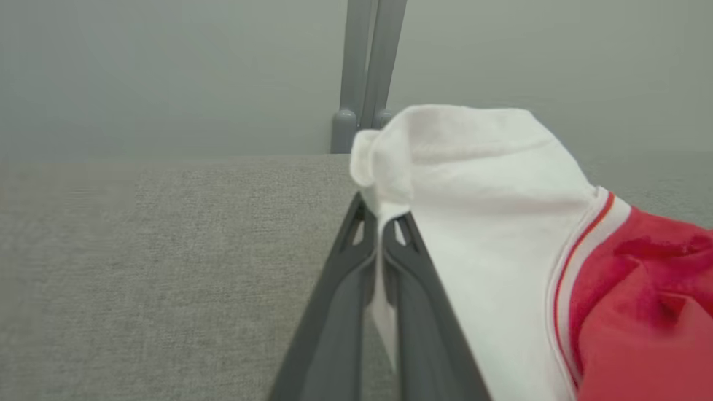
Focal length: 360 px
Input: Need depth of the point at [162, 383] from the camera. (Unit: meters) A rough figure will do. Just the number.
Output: 0.15
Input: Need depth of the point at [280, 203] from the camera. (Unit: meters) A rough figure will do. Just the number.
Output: 0.23
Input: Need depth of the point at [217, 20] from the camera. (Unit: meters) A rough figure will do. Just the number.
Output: 0.44
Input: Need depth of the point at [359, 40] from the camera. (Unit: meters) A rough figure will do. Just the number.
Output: 0.48
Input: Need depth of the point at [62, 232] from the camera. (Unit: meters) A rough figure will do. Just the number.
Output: 0.20
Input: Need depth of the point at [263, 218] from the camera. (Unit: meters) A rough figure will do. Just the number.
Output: 0.22
